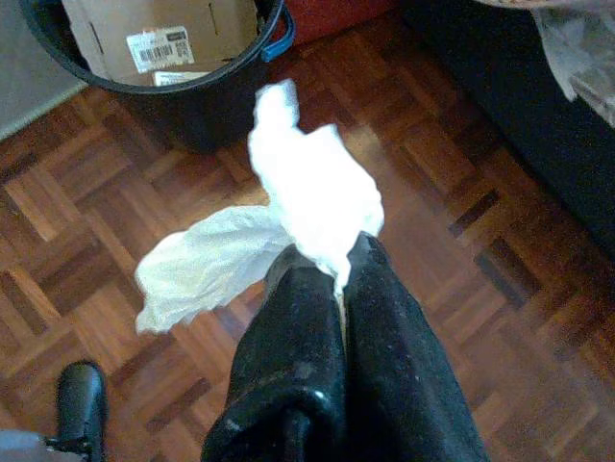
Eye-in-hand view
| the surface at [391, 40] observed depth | 77.0 cm |
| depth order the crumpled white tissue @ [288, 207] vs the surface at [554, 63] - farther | the surface at [554, 63] |
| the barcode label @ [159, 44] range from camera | 57.5 cm |
